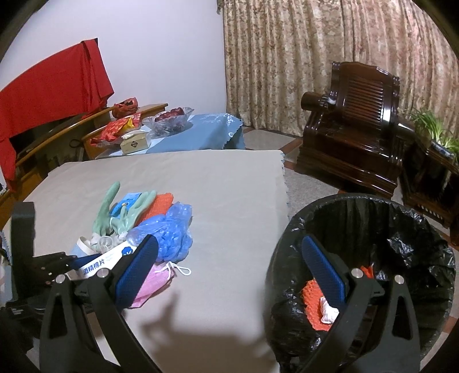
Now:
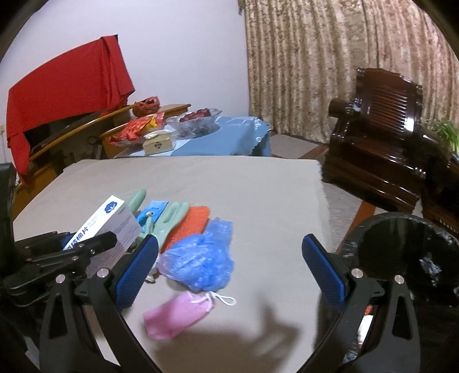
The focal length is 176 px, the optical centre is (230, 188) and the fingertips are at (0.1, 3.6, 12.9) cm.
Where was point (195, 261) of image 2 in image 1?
[156, 233]
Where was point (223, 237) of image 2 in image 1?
[183, 217]
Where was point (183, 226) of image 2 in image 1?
[150, 210]
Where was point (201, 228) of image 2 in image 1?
[165, 210]
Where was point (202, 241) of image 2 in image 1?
[164, 219]
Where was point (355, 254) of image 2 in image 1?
[301, 229]
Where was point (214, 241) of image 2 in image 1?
[174, 220]
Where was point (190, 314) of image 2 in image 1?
[153, 282]
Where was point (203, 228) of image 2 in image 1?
[166, 210]
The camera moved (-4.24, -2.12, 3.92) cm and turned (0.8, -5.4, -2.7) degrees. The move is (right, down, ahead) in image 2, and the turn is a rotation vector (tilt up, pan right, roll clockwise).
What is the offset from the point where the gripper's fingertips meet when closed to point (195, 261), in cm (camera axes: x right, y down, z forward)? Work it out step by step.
Match in image 1: (156, 233)
Lens distortion: small
With the camera's turn undone = (156, 233) rotated by (-0.8, 5.4, 2.7) degrees = (173, 231)
Parallax in y = 231 - 261 = -30 px
Pixels from centre = 231 - 188 = 43 px
Depth = (focal length · move down - pixels from centre · move ahead) / parallax = (176 · (-2.12) - 43 · 3.92) / (-30) = (-373.12 - 168.56) / (-30) = -541.68 / (-30) = 18.1 cm
Right of the camera ≈ -3.9 cm
Down from the camera ≈ 8.1 cm
Offset = (right, down, depth) - fingertips = (-3.9, 8.1, 18.1) - (0.1, 3.6, 12.9) = (-4.0, 4.5, 5.2) cm
Between the fingers? no
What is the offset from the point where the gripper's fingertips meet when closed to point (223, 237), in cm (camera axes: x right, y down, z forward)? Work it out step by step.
Match in image 1: (183, 217)
Lens distortion: too large to triangulate
Depth by eye ≈ 23.9 cm
Right of the camera ≈ -1.0 cm
Down from the camera ≈ 6.8 cm
Offset = (right, down, depth) - fingertips = (-1.0, 6.8, 23.9) - (0.1, 3.6, 12.9) = (-1.1, 3.2, 11.0) cm
Between the fingers? no
